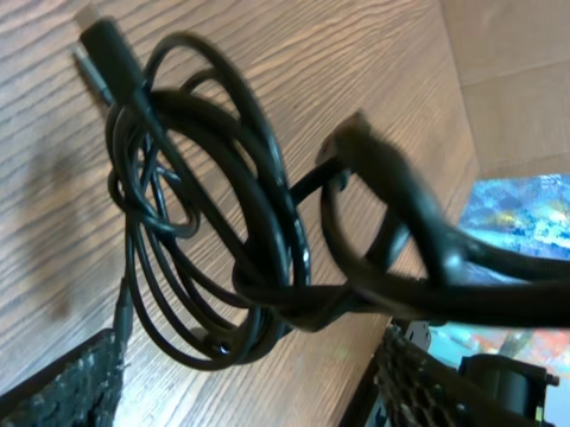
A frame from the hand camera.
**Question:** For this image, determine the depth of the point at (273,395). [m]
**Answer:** 0.346

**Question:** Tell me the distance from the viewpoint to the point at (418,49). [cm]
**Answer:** 62.3

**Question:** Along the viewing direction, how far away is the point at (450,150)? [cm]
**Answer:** 71.4

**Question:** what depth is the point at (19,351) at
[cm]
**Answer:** 19.6

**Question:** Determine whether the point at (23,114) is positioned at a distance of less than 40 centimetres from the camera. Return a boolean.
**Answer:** True

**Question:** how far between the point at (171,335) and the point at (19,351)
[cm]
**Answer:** 9.5

